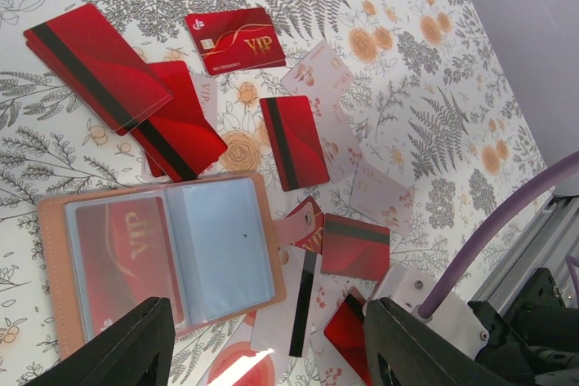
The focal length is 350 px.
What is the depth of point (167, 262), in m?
0.236
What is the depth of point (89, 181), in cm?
23.3
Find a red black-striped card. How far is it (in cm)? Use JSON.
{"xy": [287, 116], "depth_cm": 32.3}
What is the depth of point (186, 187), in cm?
25.2
